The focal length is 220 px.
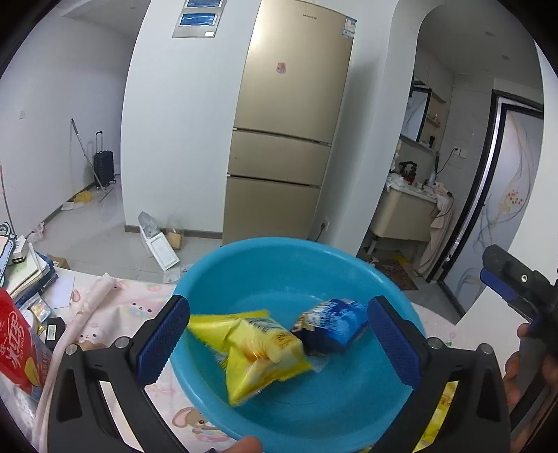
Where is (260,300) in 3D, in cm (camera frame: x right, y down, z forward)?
(-3.2, 11.4, 36.1)

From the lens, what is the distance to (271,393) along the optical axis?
0.735 feet

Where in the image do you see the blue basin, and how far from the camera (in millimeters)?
(279, 254), 383 millimeters

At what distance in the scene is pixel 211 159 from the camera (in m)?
1.496

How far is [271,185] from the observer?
44.74 inches

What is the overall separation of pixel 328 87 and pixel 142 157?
142.3 centimetres

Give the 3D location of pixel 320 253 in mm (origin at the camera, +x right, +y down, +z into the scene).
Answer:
(76, 34, 392)

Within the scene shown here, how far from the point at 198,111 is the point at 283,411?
1.658m

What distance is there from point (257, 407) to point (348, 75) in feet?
6.363

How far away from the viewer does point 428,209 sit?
148.1 centimetres

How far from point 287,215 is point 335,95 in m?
0.737

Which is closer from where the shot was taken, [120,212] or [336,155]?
[336,155]

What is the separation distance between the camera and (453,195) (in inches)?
61.79

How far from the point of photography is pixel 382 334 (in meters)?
0.087

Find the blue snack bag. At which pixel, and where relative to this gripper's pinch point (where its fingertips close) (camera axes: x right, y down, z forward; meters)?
(331, 328), offset (0.067, 0.083, 0.118)

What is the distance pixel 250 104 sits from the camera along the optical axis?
35.30 inches

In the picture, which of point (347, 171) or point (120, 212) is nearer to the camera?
point (347, 171)

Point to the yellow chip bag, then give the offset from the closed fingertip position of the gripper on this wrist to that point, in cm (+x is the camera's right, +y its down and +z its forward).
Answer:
(257, 352), offset (-2.1, 8.5, 6.4)

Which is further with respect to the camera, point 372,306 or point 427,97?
point 427,97

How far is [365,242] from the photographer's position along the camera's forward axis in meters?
2.099
